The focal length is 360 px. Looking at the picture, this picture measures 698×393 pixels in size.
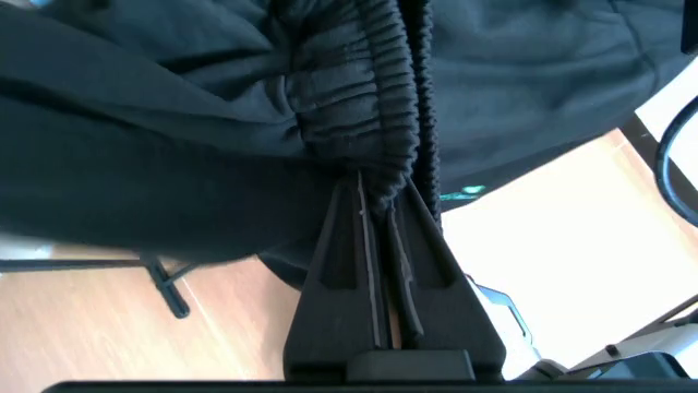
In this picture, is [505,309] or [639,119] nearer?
[505,309]

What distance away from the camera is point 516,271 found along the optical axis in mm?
1247

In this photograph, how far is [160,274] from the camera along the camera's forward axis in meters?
1.13

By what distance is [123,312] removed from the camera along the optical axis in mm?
1121

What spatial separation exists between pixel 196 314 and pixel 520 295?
108.8 centimetres

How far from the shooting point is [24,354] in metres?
1.08

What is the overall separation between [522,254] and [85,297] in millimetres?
1470

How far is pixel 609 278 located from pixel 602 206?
0.26 metres

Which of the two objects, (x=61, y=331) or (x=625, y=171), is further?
(x=625, y=171)

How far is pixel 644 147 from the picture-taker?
1347mm

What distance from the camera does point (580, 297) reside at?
4.070ft

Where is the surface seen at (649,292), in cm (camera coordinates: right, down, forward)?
(107.4, 33.8, 125.7)

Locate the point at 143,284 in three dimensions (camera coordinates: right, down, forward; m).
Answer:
(-0.660, 0.283, 1.144)

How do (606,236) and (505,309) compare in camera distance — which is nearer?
(505,309)

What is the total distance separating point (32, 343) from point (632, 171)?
215.0 cm

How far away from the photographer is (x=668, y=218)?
4.343ft

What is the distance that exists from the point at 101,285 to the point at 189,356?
1.202ft

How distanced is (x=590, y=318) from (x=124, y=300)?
156.2cm

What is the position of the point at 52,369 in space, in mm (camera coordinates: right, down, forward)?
(-894, 524, 1072)

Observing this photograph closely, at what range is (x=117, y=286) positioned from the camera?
1.14 m

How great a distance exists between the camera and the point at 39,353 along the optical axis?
108.0 cm
